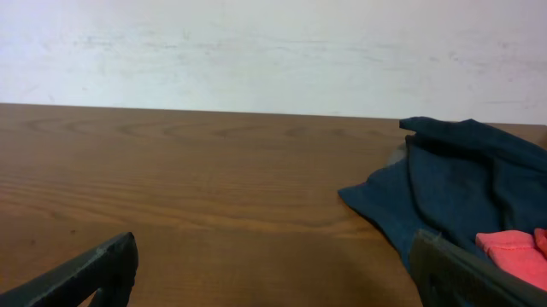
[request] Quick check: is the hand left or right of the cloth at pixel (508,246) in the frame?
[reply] Left
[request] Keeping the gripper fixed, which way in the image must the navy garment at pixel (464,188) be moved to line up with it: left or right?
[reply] Left
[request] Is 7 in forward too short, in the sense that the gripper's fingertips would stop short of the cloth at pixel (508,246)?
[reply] No
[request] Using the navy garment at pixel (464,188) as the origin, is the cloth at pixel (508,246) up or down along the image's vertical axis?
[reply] Down
